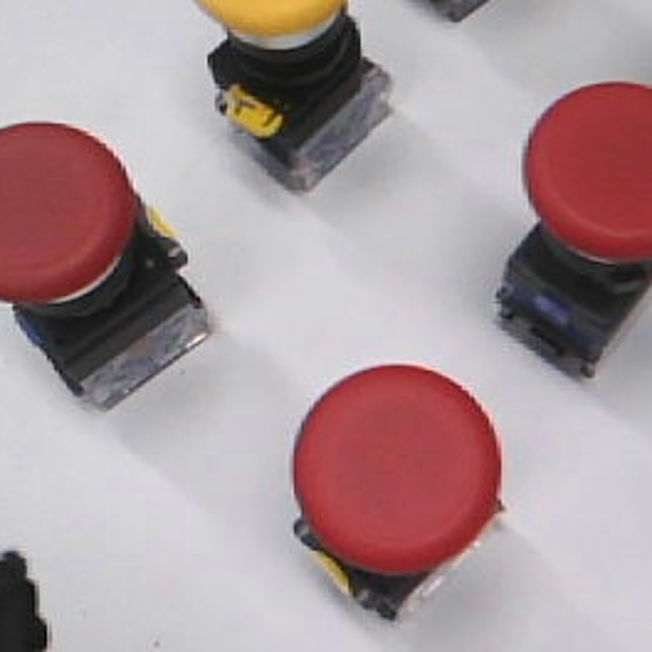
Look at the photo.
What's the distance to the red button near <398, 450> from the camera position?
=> Seen from the camera, the red button near <398, 450> lies at a depth of 22.0 cm.
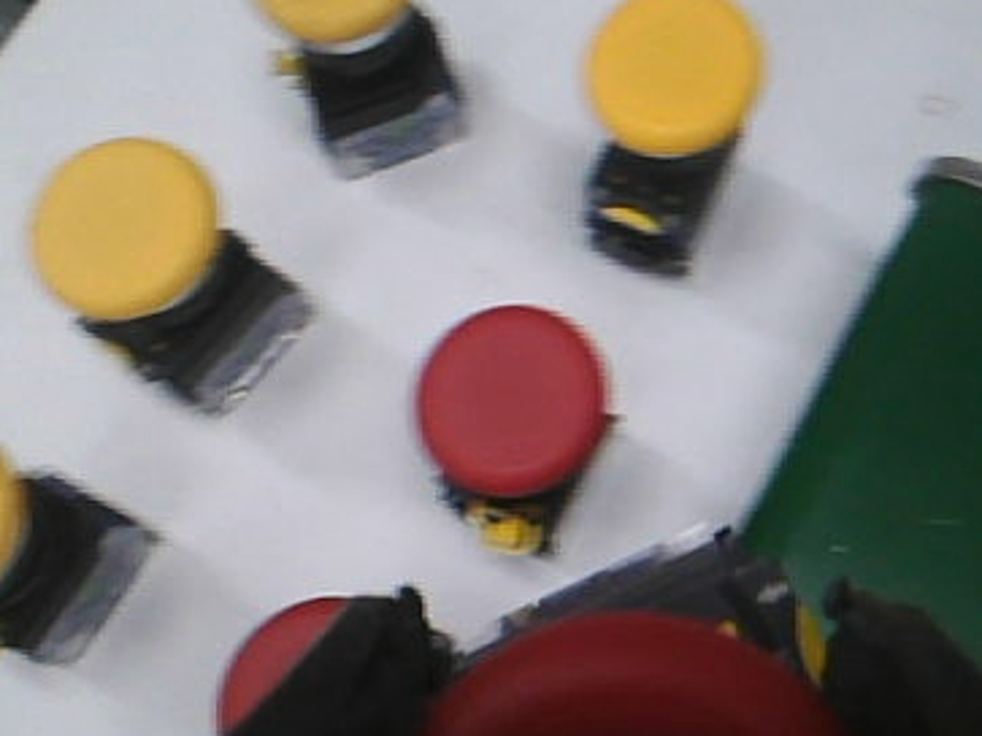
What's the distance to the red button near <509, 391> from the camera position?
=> Seen from the camera, the red button near <509, 391> lies at a depth of 25.6 cm.
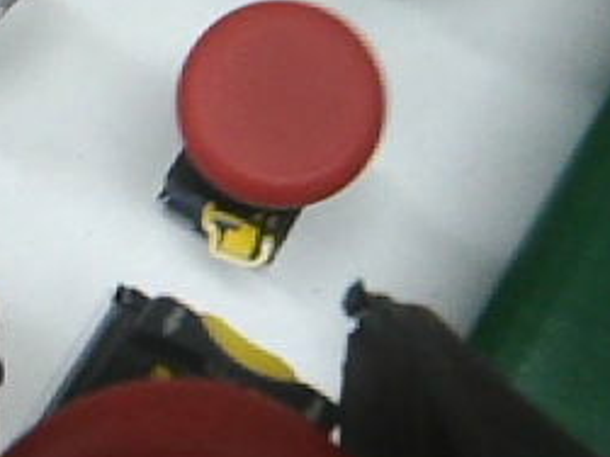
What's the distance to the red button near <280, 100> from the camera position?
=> Seen from the camera, the red button near <280, 100> lies at a depth of 21.3 cm.
